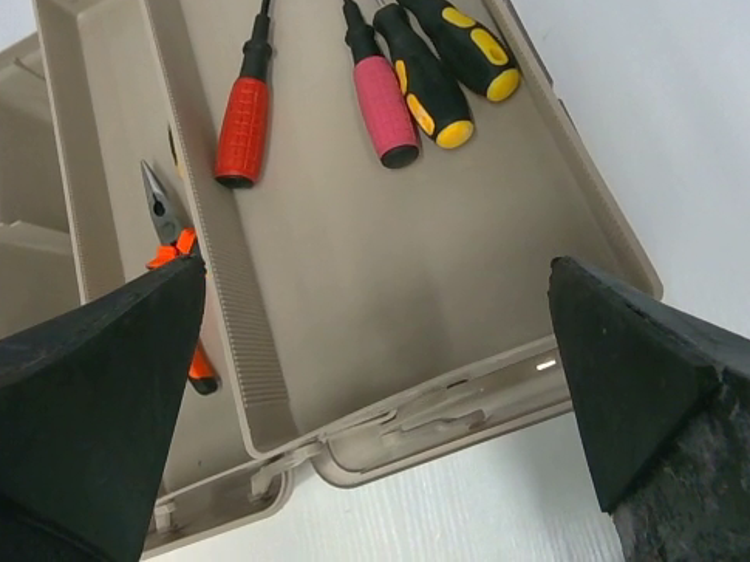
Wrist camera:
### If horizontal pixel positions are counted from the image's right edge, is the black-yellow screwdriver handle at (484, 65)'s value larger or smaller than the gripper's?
smaller

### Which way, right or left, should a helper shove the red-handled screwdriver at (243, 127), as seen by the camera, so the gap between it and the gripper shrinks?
right

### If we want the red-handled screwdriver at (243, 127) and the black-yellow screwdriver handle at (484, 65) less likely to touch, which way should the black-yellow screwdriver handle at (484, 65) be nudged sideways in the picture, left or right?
right

